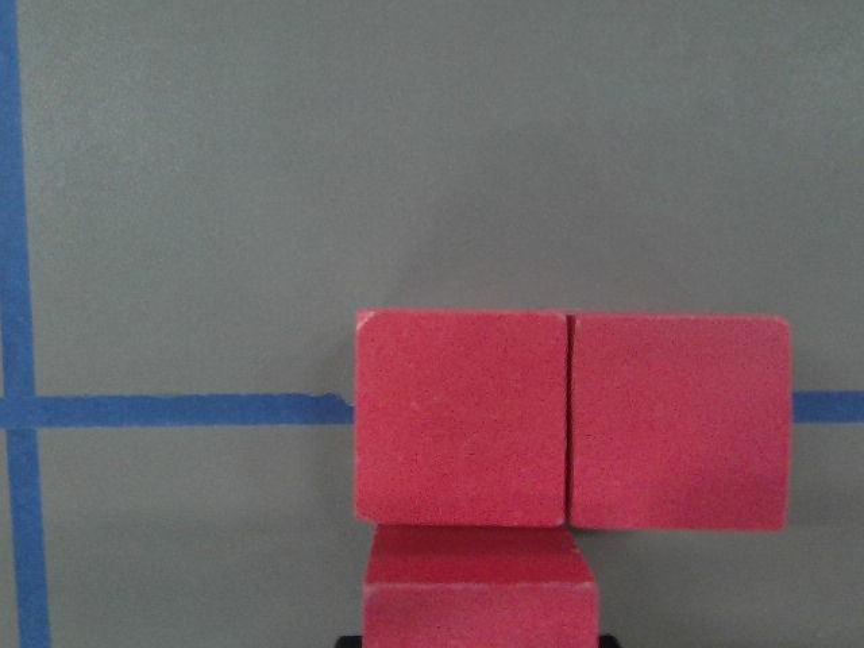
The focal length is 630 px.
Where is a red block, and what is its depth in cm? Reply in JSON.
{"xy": [682, 397], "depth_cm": 14.6}
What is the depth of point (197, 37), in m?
0.191
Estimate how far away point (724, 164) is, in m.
0.192
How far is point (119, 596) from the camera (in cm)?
20.0
